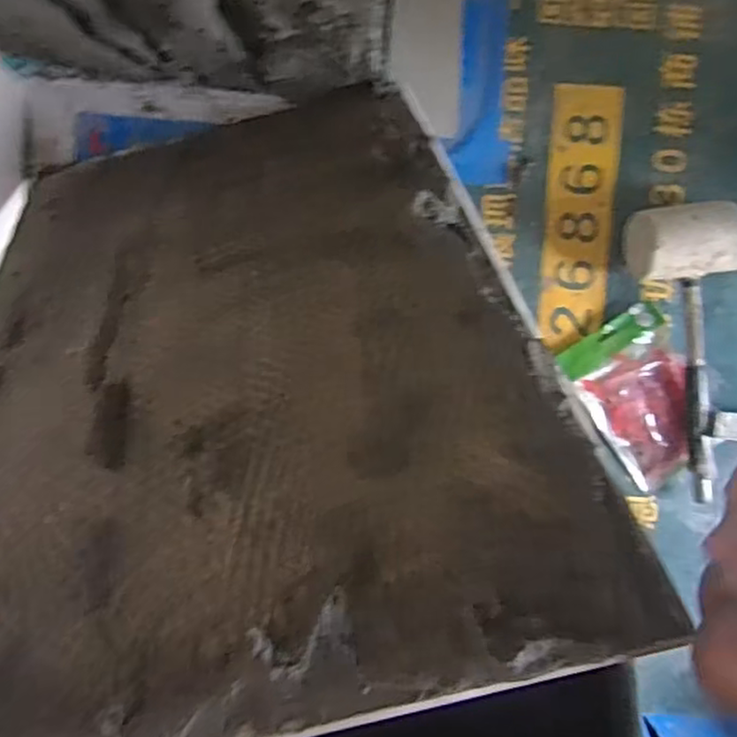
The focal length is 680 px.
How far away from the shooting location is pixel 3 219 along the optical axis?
0.605 meters

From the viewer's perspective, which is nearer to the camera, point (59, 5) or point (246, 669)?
point (246, 669)

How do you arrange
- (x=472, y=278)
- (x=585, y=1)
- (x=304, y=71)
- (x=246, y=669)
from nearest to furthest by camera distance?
(x=246, y=669) < (x=472, y=278) < (x=304, y=71) < (x=585, y=1)

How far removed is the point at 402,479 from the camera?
33.3cm

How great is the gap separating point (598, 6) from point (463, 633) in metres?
0.652

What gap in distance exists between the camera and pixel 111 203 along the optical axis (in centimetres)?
59.7

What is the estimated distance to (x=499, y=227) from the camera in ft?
2.259

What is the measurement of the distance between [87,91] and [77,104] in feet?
0.056

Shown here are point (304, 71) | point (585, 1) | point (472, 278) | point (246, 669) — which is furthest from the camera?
point (585, 1)

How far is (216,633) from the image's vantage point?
29.2cm

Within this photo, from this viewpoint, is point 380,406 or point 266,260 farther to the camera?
point 266,260

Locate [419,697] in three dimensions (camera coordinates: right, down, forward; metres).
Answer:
(0.019, 0.126, 0.259)

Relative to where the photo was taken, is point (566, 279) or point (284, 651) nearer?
point (284, 651)

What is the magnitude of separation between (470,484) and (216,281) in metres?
0.252

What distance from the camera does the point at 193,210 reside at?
1.842 ft

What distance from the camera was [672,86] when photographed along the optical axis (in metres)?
0.683

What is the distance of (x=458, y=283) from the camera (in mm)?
428

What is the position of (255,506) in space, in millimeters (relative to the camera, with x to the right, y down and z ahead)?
(-56, 69, 338)

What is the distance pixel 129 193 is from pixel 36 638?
41.4cm

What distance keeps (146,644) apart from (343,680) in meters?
0.090

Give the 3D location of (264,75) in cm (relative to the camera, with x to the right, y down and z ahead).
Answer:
(-9.8, -27.7, 64.1)

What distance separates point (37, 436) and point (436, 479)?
0.776 ft

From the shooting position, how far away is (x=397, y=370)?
38.9 cm
